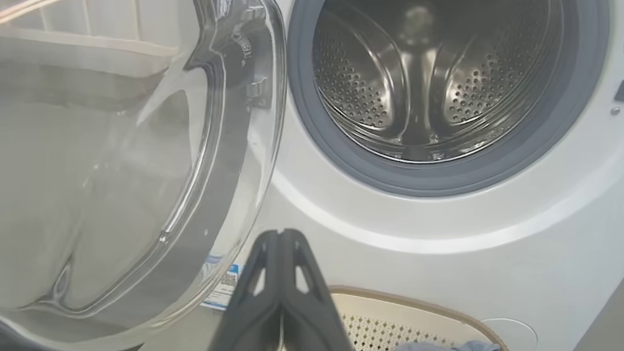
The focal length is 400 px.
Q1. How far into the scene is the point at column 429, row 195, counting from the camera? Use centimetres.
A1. The depth is 50.8 centimetres.

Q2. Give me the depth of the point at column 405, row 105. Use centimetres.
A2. I'd say 49.5 centimetres.

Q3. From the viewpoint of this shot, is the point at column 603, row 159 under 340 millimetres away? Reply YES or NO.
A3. NO

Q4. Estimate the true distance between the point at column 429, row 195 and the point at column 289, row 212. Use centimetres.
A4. 17.7 centimetres or so.

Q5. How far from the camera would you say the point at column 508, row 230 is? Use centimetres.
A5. About 50.3 centimetres from the camera.

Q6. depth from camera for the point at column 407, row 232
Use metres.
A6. About 0.537 metres.

